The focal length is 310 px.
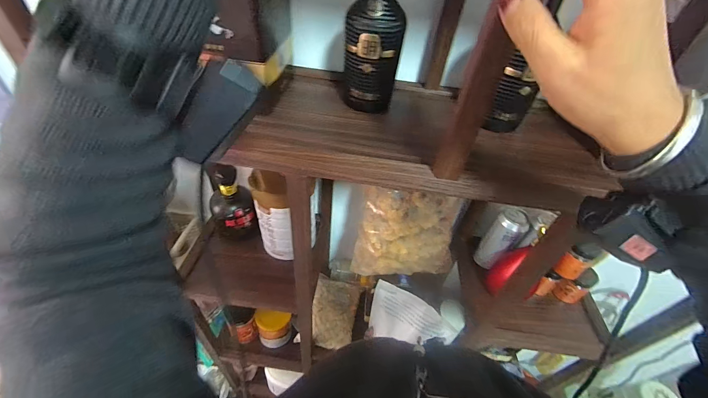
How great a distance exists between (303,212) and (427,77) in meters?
0.319

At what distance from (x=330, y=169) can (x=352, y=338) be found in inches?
23.11

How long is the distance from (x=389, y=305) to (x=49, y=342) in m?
0.619

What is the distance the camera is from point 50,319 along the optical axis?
0.162 metres

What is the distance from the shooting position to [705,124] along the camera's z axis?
0.564 ft

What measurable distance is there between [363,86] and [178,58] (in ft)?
1.010

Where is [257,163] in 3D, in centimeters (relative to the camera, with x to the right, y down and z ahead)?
(-11.6, -4.2, 36.6)

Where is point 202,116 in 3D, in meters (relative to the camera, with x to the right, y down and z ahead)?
(-0.089, -0.049, 0.180)

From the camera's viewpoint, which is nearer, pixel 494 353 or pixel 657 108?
pixel 657 108

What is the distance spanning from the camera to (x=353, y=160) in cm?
36.5

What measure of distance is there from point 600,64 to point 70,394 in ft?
1.067

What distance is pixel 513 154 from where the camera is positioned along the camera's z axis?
1.415ft

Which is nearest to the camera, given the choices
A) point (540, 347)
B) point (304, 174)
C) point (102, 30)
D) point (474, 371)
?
point (102, 30)

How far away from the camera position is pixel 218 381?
3.790 ft

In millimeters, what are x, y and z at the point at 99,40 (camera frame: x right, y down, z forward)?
(-118, -74, 142)

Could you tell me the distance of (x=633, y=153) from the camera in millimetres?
188

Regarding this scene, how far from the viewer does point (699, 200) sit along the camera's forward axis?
0.626ft

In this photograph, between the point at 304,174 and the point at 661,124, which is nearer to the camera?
the point at 661,124

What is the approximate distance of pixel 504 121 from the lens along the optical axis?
444 mm

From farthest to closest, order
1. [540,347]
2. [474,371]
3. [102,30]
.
[540,347]
[474,371]
[102,30]

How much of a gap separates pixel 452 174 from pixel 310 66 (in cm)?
34.0

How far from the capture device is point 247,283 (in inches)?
27.57
